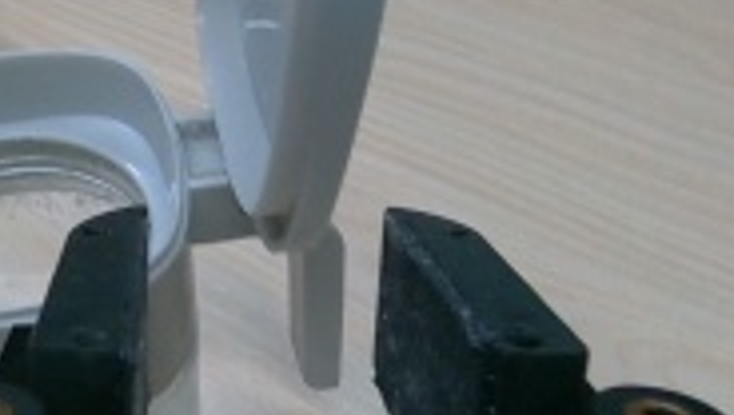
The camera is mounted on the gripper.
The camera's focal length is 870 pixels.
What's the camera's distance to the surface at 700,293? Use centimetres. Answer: About 30 centimetres
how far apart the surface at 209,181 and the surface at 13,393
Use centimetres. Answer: About 10 centimetres
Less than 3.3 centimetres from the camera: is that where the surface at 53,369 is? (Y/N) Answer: N
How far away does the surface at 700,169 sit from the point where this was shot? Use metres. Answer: About 0.34 metres
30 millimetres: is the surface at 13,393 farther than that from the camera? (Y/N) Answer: Y
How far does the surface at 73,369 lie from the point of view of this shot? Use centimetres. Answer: About 7 centimetres
